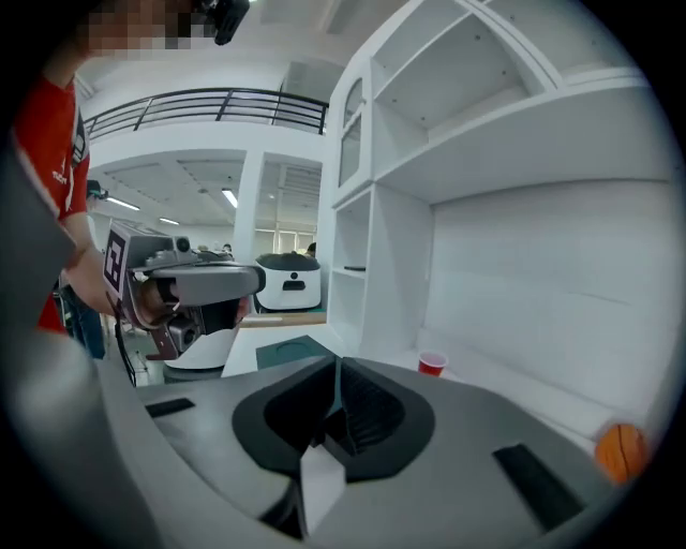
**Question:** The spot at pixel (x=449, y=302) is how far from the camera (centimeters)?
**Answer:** Maybe 40.8cm.

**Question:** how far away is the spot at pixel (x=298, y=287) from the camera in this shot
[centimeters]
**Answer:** About 114.3cm from the camera.

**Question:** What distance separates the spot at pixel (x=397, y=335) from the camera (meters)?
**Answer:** Estimated at 0.452m.

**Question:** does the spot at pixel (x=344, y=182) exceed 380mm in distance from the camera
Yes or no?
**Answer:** Yes.

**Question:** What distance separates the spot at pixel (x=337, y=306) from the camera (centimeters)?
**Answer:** Maybe 65.8cm.

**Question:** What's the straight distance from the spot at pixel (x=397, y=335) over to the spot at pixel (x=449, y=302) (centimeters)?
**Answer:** They're about 17.8cm apart.

